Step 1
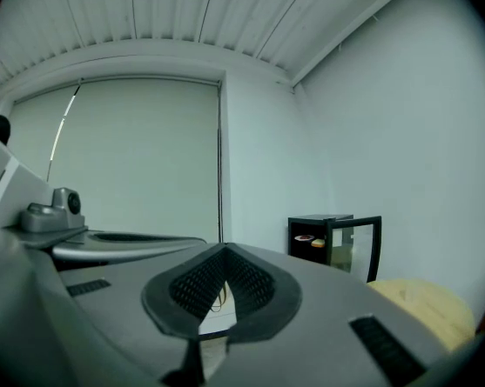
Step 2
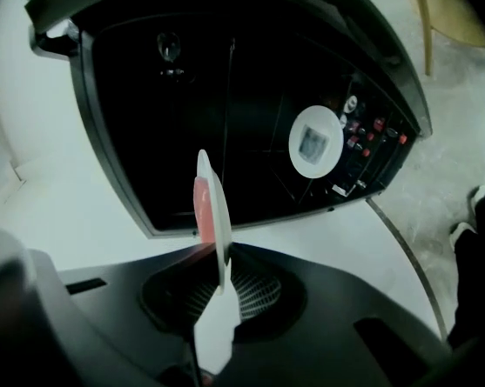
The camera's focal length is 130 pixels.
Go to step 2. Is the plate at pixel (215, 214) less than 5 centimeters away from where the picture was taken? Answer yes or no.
No
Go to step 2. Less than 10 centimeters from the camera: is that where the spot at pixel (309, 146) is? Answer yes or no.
No
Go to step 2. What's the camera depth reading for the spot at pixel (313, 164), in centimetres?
About 26.0 centimeters from the camera.
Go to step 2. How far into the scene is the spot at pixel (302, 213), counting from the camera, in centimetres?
Approximately 34.1 centimeters.
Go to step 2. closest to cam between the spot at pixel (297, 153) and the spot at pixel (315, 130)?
It looks like the spot at pixel (315, 130) is nearer.
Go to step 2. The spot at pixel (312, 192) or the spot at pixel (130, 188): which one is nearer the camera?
The spot at pixel (130, 188) is the nearer one.
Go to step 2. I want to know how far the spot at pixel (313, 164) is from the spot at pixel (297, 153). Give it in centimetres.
Estimated: 5.6 centimeters.
